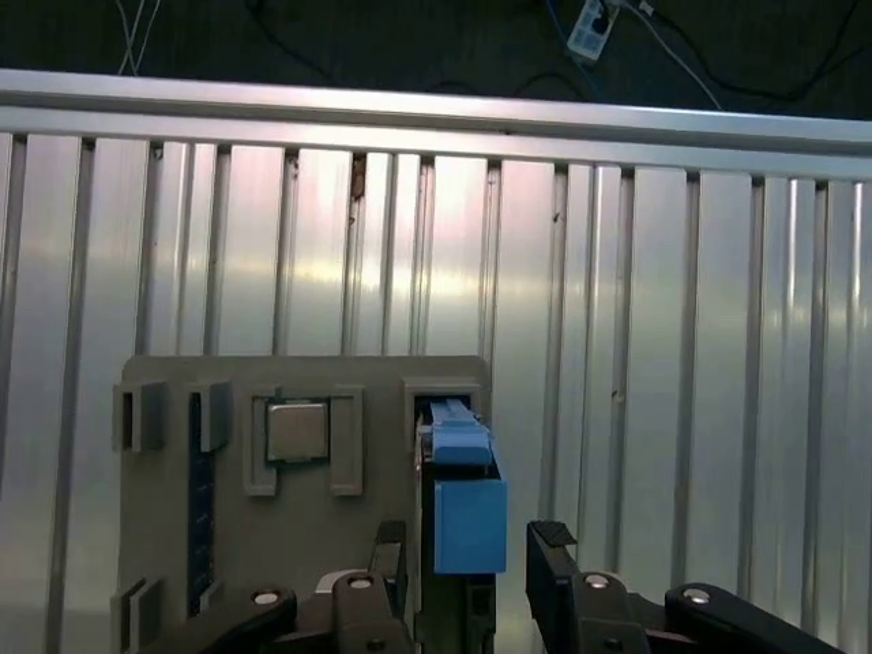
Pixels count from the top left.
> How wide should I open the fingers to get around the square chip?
About 0.032 m.
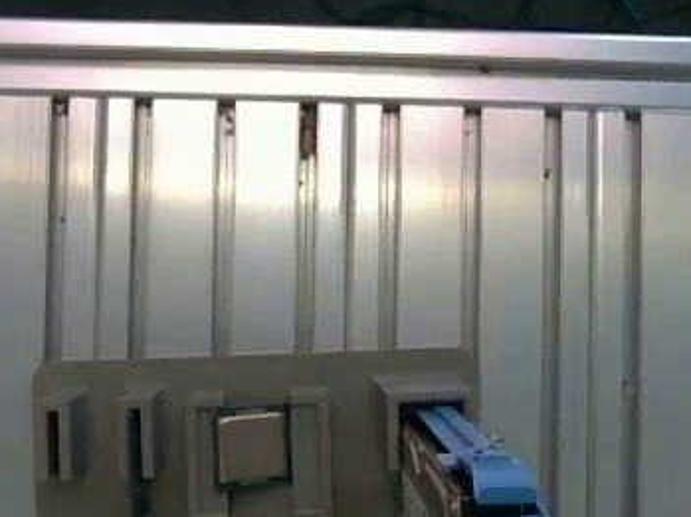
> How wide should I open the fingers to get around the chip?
About 0.032 m.
